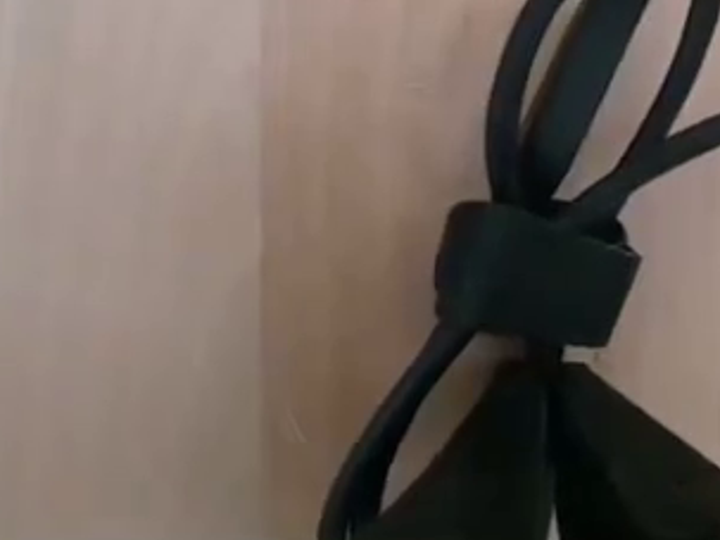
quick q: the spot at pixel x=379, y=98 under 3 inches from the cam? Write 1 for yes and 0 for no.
0
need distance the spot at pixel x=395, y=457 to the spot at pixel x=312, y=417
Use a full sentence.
The distance from the spot at pixel x=395, y=457 to the spot at pixel x=312, y=417 is 0.5 inches.
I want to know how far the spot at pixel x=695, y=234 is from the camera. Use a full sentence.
Along the camera's viewing axis, the spot at pixel x=695, y=234 is 4.3 inches out.
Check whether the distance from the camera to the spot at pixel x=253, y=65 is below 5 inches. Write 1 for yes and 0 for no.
1
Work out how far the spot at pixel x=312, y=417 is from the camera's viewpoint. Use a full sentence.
From where the picture was taken, the spot at pixel x=312, y=417 is about 4.0 inches away.
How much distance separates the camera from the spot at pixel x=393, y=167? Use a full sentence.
The spot at pixel x=393, y=167 is at a depth of 4.0 inches.
